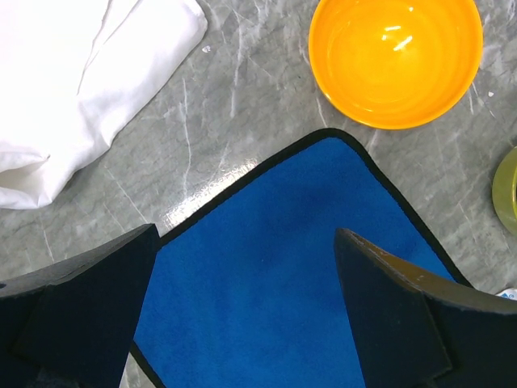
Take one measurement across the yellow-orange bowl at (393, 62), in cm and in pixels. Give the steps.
Real span ≈ 12.1 cm
Edges: (311, 64), (479, 64)
Span in pixels = 479 - 311 = 168 px
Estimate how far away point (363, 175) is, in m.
0.278
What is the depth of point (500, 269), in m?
0.279
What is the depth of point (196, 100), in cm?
28.9
